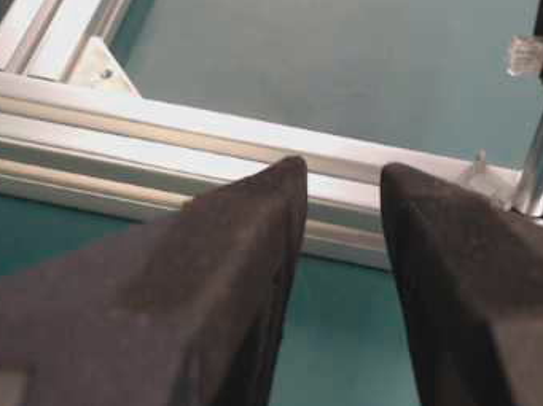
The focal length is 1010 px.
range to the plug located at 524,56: 288 millimeters
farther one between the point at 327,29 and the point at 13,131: the point at 327,29
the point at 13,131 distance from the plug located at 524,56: 165 millimeters
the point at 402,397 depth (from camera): 310 millimeters
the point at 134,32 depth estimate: 408 millimeters
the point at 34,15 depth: 374 millimeters
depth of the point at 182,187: 335 millimeters
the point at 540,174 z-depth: 307 millimeters
